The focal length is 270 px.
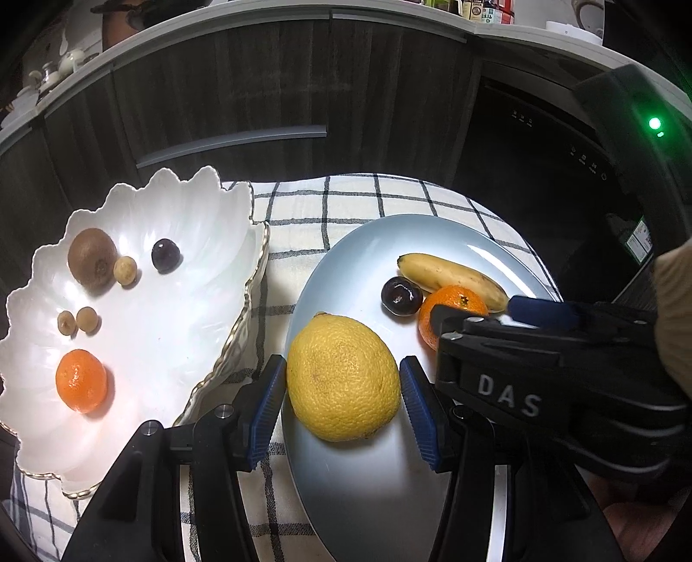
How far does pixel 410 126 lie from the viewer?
2.083 feet

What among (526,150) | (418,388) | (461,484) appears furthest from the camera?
(526,150)

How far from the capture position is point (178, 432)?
6.4 centimetres

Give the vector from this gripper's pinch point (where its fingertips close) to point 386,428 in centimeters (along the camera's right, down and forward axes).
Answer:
(2.6, 4.5, 1.1)

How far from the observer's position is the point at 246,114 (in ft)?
1.799

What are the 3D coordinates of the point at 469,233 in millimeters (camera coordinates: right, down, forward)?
(120, -57, 226)

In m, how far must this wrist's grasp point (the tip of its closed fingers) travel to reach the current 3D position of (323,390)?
0.030

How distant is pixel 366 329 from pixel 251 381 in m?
0.087

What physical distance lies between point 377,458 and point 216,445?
0.105m

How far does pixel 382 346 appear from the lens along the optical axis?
116 mm

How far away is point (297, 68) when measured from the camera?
47.1cm

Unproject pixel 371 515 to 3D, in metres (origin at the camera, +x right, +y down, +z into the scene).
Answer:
(0.015, 0.120, 0.107)

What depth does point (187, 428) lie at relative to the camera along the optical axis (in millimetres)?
65

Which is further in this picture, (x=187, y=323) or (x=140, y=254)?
(x=140, y=254)

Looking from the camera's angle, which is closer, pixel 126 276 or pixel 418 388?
pixel 418 388

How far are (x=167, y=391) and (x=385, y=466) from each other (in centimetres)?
14.5

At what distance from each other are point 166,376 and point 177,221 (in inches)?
6.08

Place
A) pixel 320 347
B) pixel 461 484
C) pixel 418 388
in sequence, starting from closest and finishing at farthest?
pixel 461 484, pixel 418 388, pixel 320 347

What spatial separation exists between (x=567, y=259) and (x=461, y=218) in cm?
31.0

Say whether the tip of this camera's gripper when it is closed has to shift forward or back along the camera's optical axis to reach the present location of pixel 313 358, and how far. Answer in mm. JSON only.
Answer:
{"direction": "back", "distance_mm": 21}

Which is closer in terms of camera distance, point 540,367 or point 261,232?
point 540,367

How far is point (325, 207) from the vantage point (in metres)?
0.276

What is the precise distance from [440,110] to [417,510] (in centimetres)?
84.2

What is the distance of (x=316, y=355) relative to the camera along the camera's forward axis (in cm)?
11.0

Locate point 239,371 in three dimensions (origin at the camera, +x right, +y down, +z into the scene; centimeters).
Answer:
(-6.8, 5.1, 16.1)

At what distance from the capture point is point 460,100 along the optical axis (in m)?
0.559

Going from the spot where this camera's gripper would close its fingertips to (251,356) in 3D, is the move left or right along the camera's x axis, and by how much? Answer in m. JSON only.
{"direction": "left", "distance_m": 0.062}
